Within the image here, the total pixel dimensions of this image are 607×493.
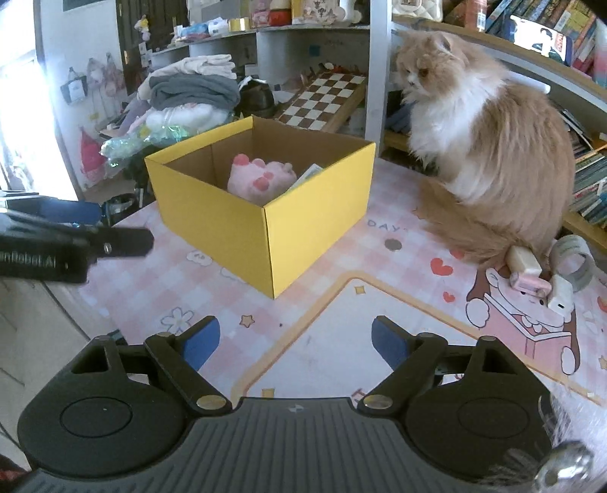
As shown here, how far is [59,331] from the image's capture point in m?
1.01

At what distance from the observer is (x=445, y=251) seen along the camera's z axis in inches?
14.25

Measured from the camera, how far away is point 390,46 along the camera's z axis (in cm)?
43.7

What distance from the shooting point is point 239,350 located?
0.26m

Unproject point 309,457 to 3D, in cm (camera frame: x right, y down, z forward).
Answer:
(0.3, 3.6, 4.0)

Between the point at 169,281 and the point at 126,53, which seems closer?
the point at 169,281

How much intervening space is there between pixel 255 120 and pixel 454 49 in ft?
1.14

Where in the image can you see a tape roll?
(573, 256)

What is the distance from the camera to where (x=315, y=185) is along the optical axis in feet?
0.91

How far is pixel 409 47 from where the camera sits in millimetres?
317

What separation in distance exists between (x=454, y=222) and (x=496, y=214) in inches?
2.80

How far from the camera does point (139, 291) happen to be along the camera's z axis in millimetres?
317

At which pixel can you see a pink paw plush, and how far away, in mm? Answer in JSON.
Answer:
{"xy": [262, 180], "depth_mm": 373}

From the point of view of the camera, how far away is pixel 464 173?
333 mm

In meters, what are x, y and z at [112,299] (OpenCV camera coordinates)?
(-0.232, 0.061, 0.306)

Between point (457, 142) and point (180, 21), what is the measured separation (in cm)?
160.8

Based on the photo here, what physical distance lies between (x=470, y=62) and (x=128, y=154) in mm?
708

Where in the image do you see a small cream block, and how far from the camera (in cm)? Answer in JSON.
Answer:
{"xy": [526, 262], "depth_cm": 29.9}

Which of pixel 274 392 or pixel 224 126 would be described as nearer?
pixel 274 392

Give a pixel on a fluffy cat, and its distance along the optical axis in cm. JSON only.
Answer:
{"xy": [489, 152], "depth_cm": 29.5}

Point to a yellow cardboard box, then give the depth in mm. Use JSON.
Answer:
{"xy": [315, 235], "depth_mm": 323}

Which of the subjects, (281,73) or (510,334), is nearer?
(510,334)

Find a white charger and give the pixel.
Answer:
[560,293]
